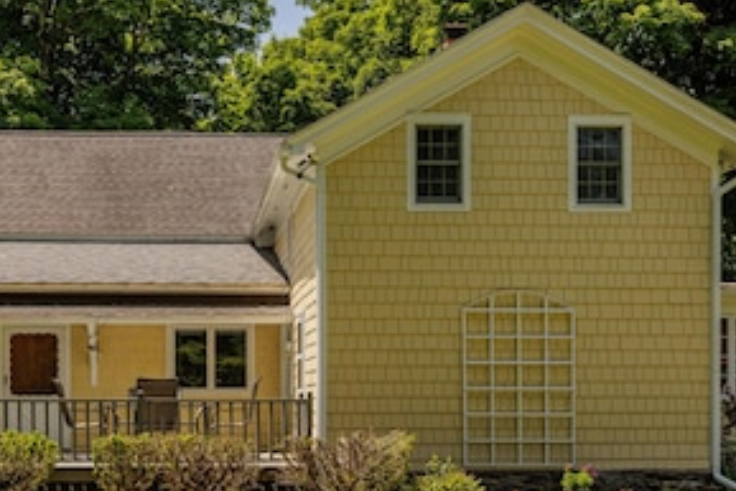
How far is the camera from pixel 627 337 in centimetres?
1735

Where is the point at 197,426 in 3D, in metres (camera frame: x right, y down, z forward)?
(-2.48, 2.62, 17.37)

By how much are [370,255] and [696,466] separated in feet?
17.8

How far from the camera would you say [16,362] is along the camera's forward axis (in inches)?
769

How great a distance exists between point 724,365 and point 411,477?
6263mm

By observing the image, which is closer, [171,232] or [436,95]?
[436,95]

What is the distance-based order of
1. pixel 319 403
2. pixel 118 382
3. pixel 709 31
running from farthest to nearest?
pixel 709 31
pixel 118 382
pixel 319 403

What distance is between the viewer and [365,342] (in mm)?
16754

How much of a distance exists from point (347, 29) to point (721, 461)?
2047 centimetres

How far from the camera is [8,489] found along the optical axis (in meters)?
14.3

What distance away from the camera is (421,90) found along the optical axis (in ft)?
55.3

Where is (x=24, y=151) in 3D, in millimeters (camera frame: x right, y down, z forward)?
(-6998, -1918, 23934)

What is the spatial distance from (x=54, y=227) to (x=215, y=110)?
15.2 m

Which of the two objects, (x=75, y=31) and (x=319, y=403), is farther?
(x=75, y=31)

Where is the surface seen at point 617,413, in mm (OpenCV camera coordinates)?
(3432, 2328, 17331)

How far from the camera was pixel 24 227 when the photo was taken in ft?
72.0

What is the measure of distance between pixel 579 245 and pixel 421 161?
2492 mm

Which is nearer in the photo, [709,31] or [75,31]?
[709,31]

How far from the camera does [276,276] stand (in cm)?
2021

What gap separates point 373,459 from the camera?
15319 mm

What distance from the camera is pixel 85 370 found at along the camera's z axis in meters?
19.8

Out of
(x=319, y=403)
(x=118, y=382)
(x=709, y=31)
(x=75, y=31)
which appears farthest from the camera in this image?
(x=75, y=31)

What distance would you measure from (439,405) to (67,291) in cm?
660
